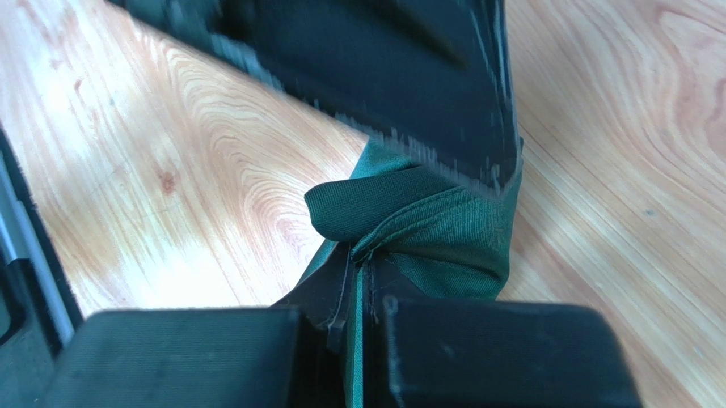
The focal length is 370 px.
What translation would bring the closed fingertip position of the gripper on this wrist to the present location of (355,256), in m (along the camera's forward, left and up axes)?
(-0.032, 0.000, 0.000)

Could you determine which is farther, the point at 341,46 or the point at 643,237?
the point at 643,237

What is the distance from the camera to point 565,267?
0.163m

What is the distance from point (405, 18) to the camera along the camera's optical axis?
6.9 centimetres

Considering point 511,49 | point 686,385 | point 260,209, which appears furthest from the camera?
point 260,209

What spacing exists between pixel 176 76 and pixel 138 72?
0.126 ft

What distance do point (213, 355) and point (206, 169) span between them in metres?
0.226

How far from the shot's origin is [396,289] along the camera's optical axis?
89 millimetres

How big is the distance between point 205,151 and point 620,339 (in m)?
0.247

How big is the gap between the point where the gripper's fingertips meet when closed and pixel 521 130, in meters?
0.098

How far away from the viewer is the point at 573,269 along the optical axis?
0.161m

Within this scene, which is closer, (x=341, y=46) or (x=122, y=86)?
(x=341, y=46)

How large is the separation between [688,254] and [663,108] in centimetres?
6.3

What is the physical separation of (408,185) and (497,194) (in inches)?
2.11

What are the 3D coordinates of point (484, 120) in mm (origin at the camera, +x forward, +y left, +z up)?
(81, -28, 18)

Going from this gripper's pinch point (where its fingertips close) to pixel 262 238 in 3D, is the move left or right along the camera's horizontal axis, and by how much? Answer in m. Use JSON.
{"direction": "left", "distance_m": 0.056}

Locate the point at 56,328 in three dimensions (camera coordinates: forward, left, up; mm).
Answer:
(276, 230, -96)

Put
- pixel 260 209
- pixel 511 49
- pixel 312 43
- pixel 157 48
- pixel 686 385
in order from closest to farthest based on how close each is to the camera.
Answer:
pixel 312 43, pixel 686 385, pixel 511 49, pixel 260 209, pixel 157 48

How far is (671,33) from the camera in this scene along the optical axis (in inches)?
6.24

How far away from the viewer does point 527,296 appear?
167 mm

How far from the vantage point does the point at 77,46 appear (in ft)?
0.972

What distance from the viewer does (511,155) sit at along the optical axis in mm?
87

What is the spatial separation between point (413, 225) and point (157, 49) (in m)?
0.242

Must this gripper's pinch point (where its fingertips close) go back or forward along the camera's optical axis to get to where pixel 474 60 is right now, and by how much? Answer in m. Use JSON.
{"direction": "back", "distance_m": 0.073}

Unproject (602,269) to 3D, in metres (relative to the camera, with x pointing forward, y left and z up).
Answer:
(0.158, -0.106, -0.029)

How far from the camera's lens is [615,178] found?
0.524ft

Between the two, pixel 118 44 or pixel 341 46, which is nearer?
pixel 341 46
